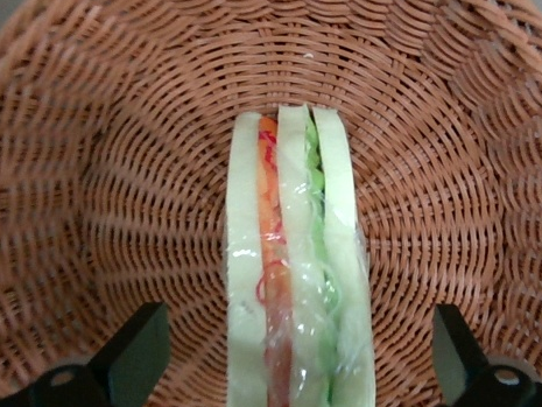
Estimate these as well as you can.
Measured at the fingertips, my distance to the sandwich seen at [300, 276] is 2 centimetres.
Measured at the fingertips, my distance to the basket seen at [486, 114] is 12 centimetres.
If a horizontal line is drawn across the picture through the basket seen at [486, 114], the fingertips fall below it.
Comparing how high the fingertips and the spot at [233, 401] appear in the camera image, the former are higher.
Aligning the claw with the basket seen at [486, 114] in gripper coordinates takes 8 centimetres right and 7 centimetres up.
